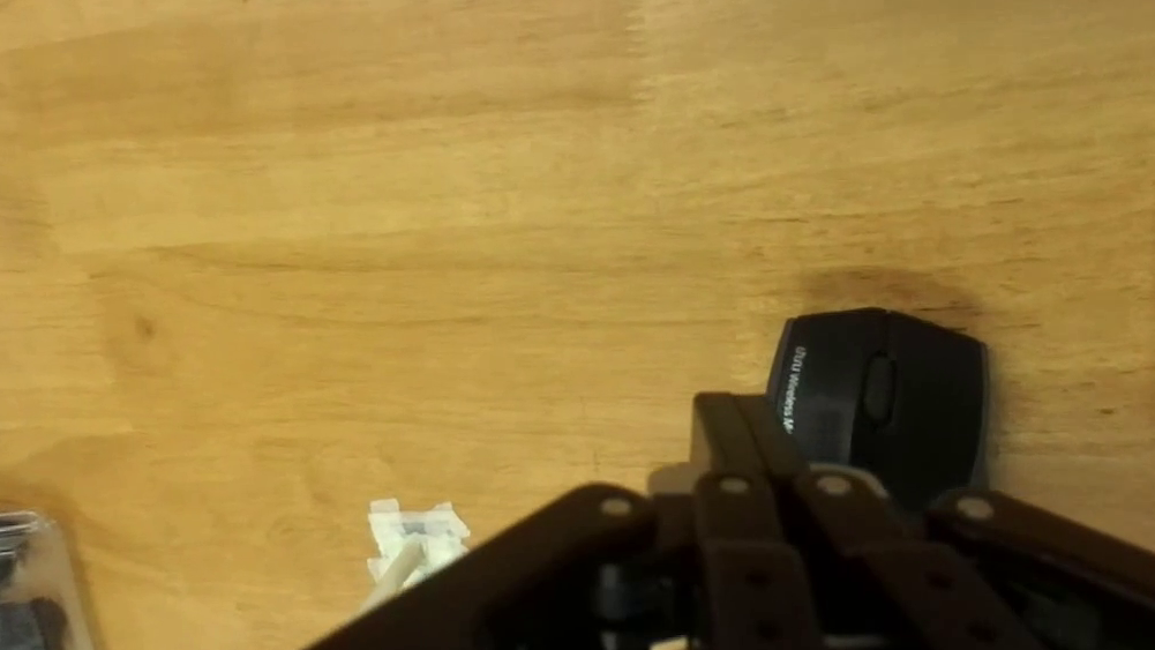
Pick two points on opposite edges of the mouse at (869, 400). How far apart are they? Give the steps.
Actual size ≈ 6.1 cm
Edges: (771, 371), (990, 437)
Size in the image = √((990 − 771)² + (437 − 371)²) = 229 px
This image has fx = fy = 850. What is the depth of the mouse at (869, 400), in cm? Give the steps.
Distance = focal length × actual size / size in the image = 850 × 6.1 / 229 = 22.6 cm
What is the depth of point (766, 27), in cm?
23.7
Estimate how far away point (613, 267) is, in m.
0.271
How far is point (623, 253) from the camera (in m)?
0.268
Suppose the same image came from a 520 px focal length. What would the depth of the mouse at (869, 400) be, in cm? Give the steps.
Distance = focal length × actual size / size in the image = 520 × 6.1 / 229 = 13.9 cm
